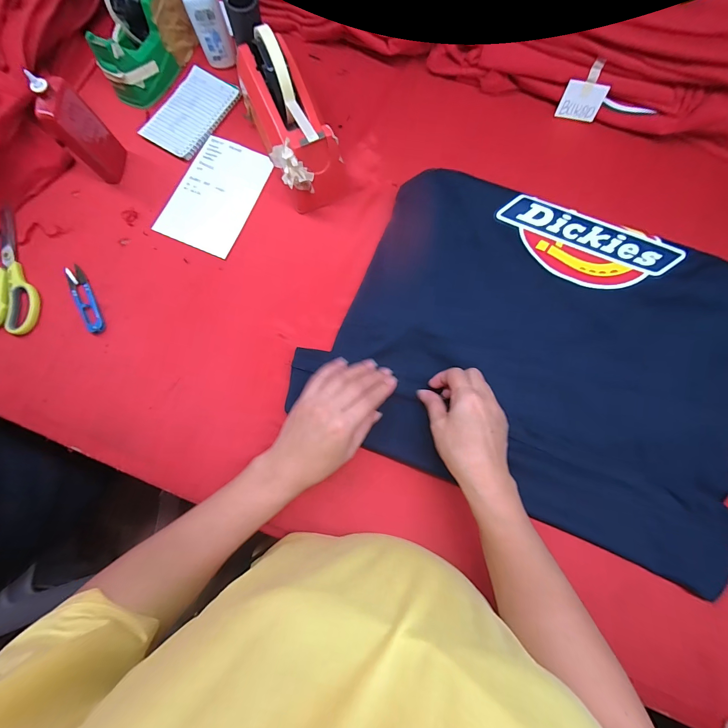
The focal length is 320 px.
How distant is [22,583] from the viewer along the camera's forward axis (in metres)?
0.580

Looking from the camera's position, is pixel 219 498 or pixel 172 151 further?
pixel 172 151

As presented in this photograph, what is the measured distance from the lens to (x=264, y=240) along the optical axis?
436mm

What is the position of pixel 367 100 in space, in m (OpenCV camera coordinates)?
(0.005, -0.394, 0.481)

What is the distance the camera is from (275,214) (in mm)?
441

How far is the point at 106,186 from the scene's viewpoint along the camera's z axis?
446 mm

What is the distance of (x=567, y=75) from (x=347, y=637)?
681 mm

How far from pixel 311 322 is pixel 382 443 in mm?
176

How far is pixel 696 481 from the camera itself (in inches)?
14.45

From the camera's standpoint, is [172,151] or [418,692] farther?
[172,151]

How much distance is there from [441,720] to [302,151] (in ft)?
1.549

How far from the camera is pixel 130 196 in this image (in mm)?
443

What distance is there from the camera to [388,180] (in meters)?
0.451

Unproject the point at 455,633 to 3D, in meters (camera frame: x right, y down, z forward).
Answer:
(0.058, 0.172, 0.206)

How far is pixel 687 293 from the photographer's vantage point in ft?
1.302

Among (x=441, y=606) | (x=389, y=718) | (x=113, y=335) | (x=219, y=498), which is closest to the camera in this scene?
(x=389, y=718)

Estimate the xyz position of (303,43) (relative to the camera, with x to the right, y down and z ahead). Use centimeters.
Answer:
(-9.3, -49.4, 49.7)

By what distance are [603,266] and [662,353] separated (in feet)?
0.423

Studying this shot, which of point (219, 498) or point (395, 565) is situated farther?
point (219, 498)

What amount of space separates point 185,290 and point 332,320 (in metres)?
0.194

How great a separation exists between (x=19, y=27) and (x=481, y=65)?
63.3cm

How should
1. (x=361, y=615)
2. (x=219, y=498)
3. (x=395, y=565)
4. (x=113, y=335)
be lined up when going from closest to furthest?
(x=361, y=615) → (x=395, y=565) → (x=219, y=498) → (x=113, y=335)

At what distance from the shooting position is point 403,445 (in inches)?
14.79
